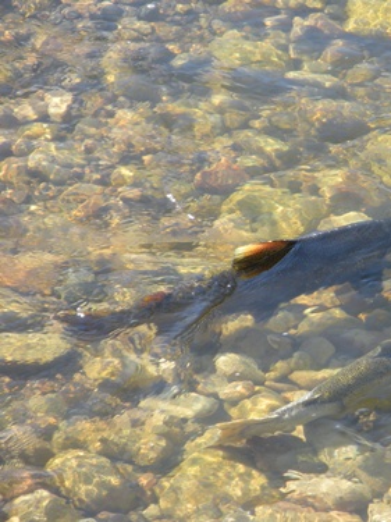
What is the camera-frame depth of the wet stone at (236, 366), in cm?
638.9
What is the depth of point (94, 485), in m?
5.994
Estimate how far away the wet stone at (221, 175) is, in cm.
698.8
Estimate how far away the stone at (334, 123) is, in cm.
717.9
